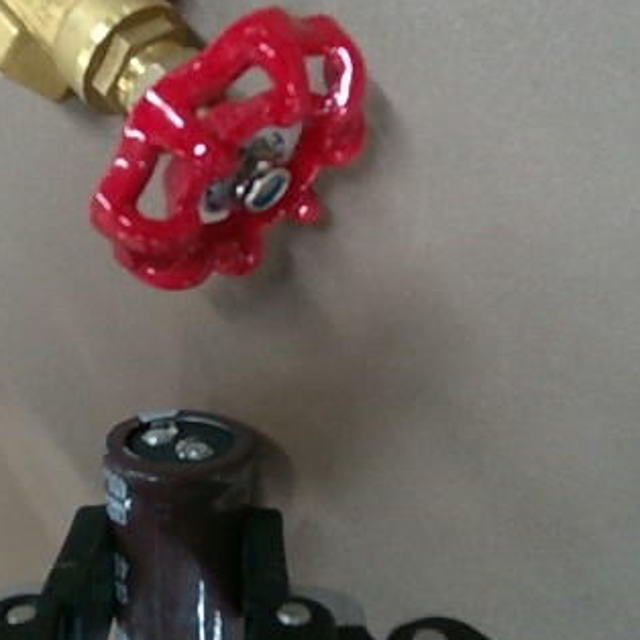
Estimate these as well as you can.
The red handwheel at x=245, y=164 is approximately 4.8 centimetres in width.
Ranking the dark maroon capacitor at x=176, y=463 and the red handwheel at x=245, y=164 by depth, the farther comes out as the dark maroon capacitor.
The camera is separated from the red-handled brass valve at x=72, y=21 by 13.6 centimetres.
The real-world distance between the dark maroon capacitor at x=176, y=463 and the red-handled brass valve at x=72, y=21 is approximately 8.1 centimetres.
